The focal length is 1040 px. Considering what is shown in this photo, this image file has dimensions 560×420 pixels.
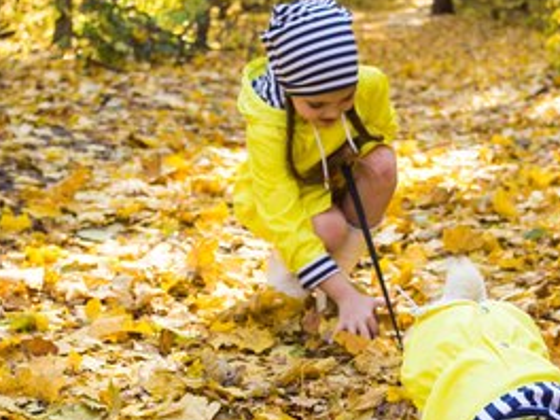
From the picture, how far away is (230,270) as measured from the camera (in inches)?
186

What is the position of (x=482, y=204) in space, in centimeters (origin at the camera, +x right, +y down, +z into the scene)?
(112, -3, 567)

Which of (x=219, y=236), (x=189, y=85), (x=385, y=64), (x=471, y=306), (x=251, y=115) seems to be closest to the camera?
(x=471, y=306)

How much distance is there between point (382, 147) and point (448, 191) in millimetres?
1864

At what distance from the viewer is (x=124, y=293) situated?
424 cm

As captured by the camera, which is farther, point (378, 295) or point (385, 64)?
point (385, 64)

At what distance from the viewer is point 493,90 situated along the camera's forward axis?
433 inches

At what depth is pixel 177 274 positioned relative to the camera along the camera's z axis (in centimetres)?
457

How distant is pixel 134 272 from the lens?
14.9ft

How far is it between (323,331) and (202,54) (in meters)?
8.40

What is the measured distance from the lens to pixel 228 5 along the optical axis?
14341 millimetres

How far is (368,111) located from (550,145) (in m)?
3.55

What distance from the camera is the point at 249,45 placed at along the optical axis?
13.8m

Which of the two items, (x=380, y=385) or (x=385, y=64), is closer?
(x=380, y=385)

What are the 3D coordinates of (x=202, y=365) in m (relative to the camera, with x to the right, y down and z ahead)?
(-0.26, 0.54, 3.56)

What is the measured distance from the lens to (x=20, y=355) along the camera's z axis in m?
3.54

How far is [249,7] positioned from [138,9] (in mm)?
8507

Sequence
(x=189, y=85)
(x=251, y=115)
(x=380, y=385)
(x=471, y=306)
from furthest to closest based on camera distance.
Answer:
1. (x=189, y=85)
2. (x=251, y=115)
3. (x=380, y=385)
4. (x=471, y=306)

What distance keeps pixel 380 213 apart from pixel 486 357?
73.7 inches

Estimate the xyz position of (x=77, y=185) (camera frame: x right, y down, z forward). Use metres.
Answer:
(-1.08, -0.13, 5.70)

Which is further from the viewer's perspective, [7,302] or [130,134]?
[130,134]

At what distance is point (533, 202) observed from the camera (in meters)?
5.59

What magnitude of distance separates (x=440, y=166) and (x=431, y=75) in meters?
6.11
